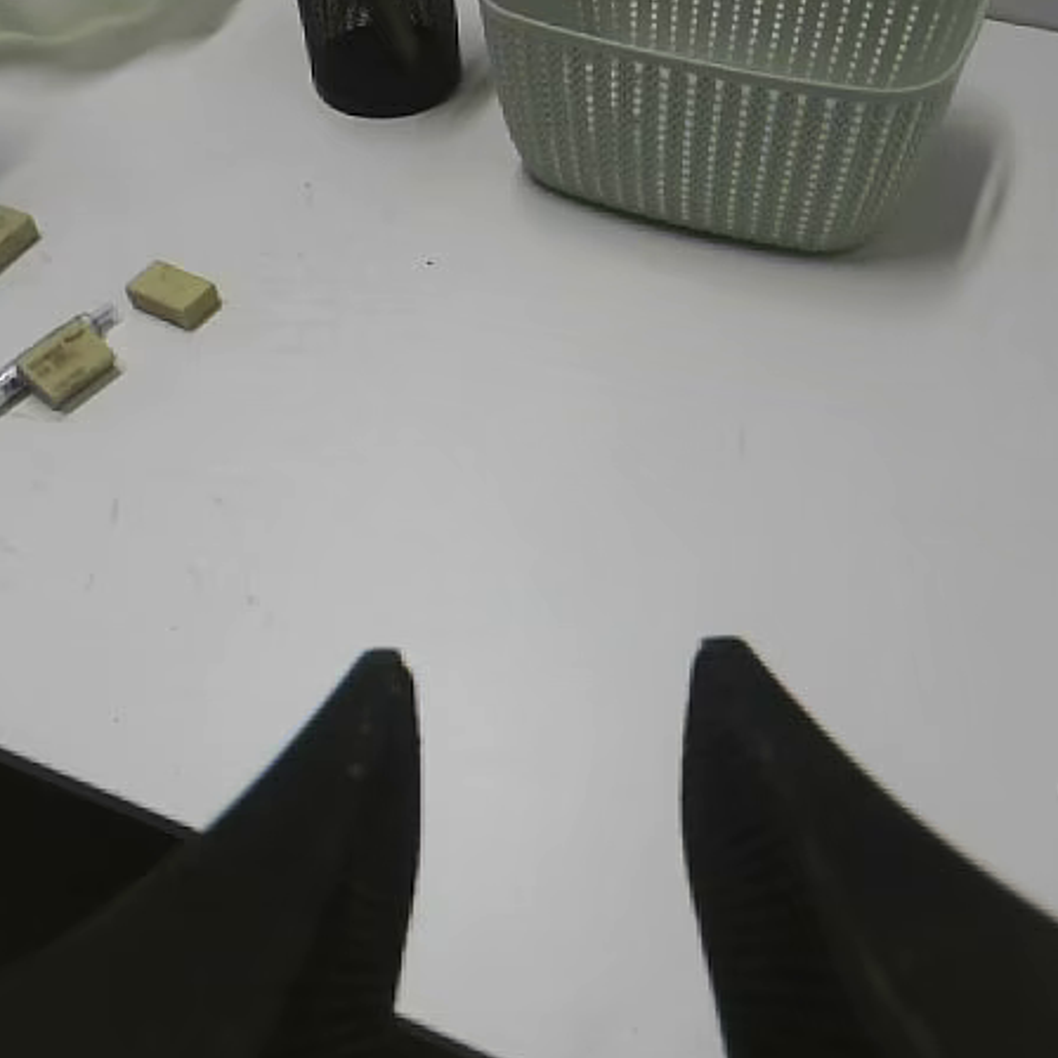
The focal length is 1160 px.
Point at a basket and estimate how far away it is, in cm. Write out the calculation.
Location: (754, 105)
Edges: (504, 109), (943, 109)
Apparent span = 943 − 504 = 439 px
True span ≈ 18.5 cm
Distance from the camera = focal length × true span ÷ apparent span = 1160 × 18.5 ÷ 439 = 48.9 cm
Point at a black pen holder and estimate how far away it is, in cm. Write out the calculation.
Location: (381, 27)
Edges: (308, 43), (456, 43)
Apparent span = 456 − 308 = 148 px
True span ≈ 7.3 cm
Distance from the camera = focal length × true span ÷ apparent span = 1160 × 7.3 ÷ 148 = 57.2 cm
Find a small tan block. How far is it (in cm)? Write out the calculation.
Location: (171, 294)
Edges: (138, 279), (214, 312)
Apparent span = √((214 − 138)² + (312 − 279)²) = 83 px
True span ≈ 3.5 cm
Distance from the camera = focal length × true span ÷ apparent span = 1160 × 3.5 ÷ 83 = 48.9 cm
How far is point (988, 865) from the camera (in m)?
0.335
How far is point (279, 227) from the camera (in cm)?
52.9
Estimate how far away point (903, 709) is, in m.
0.366
